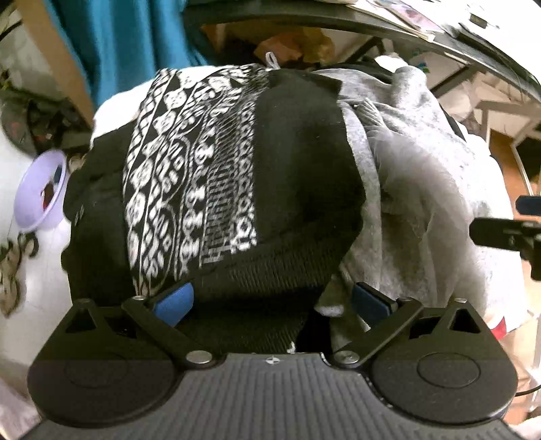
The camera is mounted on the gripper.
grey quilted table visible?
no
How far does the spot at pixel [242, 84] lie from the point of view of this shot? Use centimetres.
29.7
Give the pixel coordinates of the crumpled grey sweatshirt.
[416, 176]
